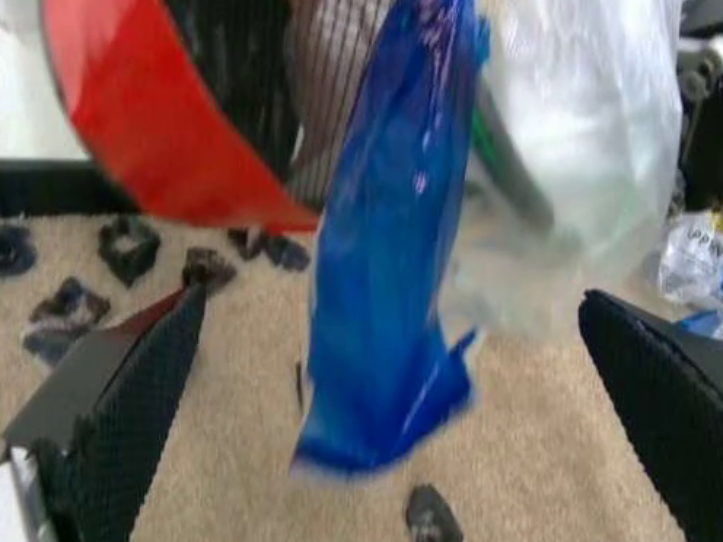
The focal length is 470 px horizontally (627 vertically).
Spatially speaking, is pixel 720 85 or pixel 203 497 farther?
pixel 203 497

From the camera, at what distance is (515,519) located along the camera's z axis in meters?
0.478

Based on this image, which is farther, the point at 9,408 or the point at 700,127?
the point at 9,408

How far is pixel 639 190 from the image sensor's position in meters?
0.133

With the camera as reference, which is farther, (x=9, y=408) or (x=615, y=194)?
(x=9, y=408)

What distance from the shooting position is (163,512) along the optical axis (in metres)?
0.368

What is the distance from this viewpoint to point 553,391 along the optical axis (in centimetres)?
61.6

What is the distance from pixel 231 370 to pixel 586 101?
1.329ft

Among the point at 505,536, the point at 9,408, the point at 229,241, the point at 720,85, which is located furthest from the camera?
the point at 229,241

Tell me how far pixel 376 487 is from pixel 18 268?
37.7 cm

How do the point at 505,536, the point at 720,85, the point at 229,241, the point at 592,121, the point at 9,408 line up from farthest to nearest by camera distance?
the point at 229,241 → the point at 505,536 → the point at 9,408 → the point at 720,85 → the point at 592,121

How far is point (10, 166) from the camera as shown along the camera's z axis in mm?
448

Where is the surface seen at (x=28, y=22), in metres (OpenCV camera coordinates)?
(-0.281, -0.157, 0.400)

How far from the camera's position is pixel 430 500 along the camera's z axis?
0.452 m

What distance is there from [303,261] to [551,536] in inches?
14.17

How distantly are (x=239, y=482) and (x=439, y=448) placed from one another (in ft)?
0.694

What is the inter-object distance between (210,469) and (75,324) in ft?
0.552

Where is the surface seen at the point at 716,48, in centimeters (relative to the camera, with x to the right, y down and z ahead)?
(13.7, -6.4, 18.7)

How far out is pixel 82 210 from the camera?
0.503 metres

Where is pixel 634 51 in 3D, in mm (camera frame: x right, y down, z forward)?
(71, -42, 125)

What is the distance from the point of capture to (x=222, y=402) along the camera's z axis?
0.445 metres

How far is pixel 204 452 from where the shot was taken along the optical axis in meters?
0.410

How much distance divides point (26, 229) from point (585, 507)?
631 mm
